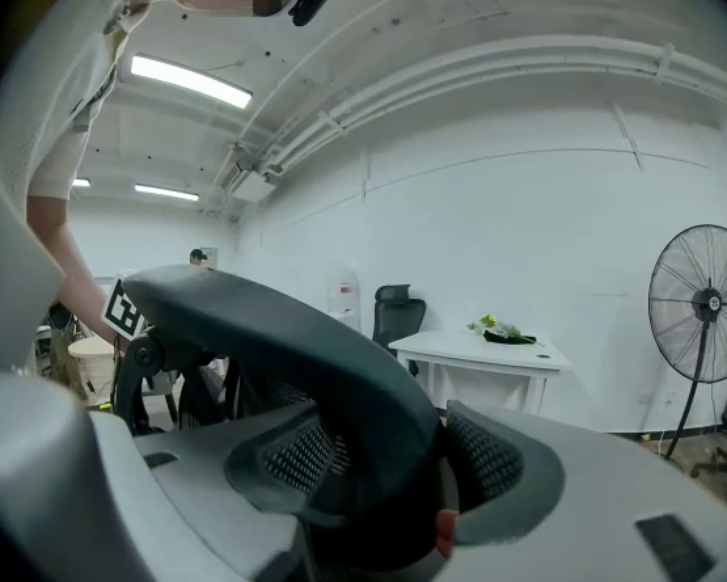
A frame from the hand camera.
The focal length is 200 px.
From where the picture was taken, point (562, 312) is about 3.3 feet away.
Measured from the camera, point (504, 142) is 4.2 feet away.
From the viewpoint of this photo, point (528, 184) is 3.8 feet away.
